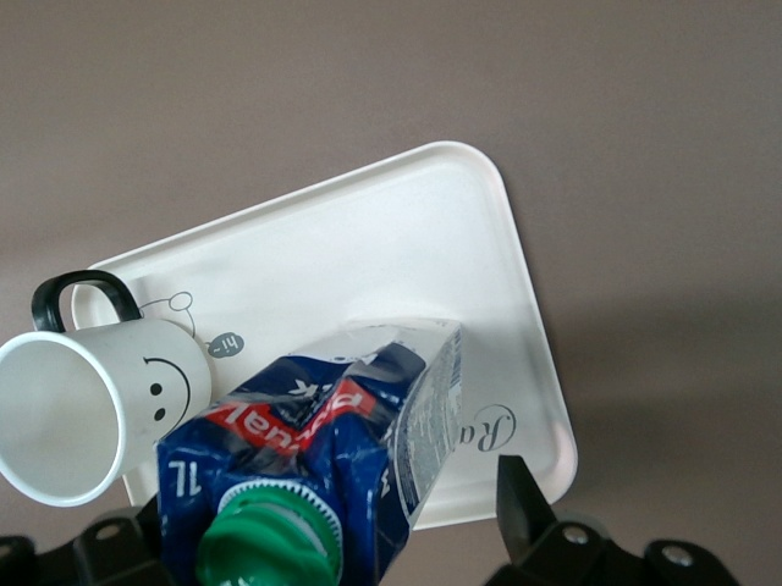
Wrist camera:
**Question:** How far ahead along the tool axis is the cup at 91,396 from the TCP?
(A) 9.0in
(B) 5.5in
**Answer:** (B)

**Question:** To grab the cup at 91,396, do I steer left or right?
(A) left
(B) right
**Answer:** (A)

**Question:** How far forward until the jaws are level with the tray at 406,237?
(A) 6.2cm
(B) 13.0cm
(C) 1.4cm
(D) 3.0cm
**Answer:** (B)

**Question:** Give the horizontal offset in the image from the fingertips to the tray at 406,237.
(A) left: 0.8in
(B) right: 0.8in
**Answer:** (B)

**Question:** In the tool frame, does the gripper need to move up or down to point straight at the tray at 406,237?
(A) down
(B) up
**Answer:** (B)

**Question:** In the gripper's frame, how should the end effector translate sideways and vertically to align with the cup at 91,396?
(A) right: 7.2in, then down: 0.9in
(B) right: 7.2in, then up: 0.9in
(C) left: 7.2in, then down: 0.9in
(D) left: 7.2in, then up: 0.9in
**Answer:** (C)

